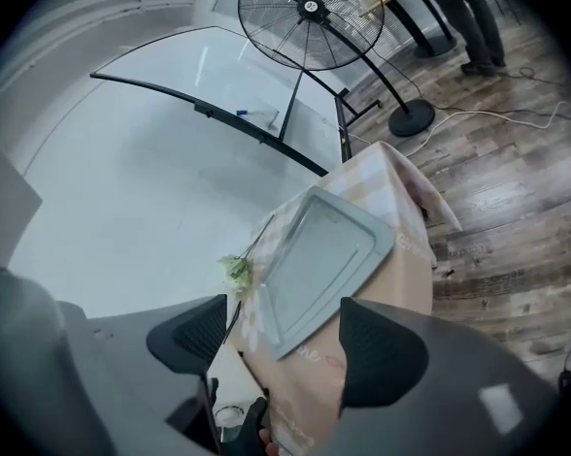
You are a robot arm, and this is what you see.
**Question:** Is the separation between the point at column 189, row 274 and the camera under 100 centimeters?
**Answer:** yes

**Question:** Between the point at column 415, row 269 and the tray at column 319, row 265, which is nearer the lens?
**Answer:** point at column 415, row 269

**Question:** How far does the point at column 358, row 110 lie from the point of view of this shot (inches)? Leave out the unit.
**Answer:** 53.7

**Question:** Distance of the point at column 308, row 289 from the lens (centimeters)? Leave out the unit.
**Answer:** 24.1

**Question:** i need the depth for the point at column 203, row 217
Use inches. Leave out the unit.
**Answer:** 22.5

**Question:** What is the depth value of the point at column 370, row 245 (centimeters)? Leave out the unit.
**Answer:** 17.0

